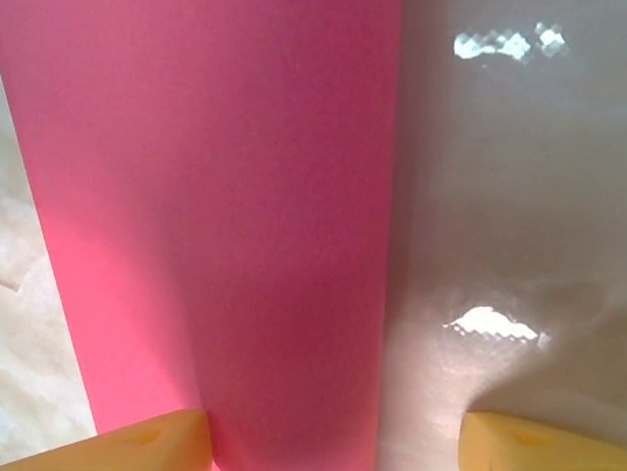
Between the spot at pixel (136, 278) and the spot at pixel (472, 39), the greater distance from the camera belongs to the spot at pixel (136, 278).
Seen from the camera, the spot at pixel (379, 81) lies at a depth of 7.0 centimeters.
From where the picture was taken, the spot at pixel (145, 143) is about 7.8 centimeters away.
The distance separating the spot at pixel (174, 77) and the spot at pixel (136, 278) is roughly 3.5 centimeters.
